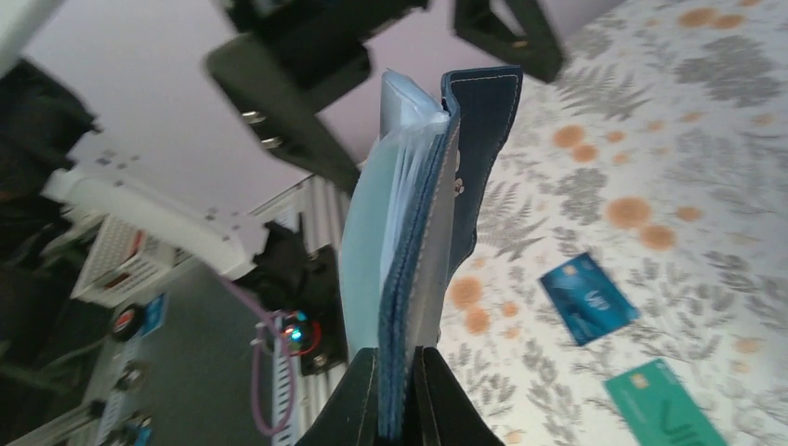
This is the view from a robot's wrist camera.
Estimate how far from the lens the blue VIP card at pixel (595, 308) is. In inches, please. 15.2 inches
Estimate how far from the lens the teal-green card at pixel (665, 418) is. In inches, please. 12.3 inches
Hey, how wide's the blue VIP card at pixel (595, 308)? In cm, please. 5.8 centimetres
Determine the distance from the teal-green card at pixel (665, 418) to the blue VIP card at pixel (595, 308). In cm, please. 10.4 centimetres
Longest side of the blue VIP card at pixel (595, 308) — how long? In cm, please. 8.3 centimetres
